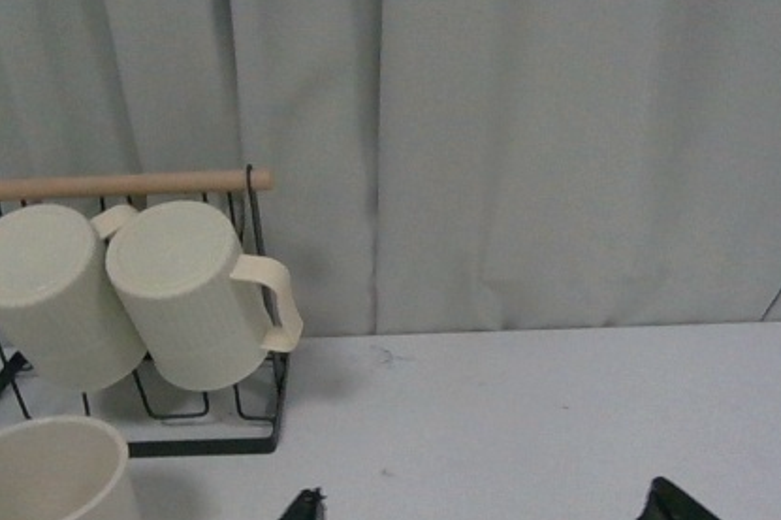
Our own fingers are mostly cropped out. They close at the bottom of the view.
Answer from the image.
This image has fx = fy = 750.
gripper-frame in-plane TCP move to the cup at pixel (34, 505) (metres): 0.206 left; 0.223 down
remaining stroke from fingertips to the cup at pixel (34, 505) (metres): 0.235
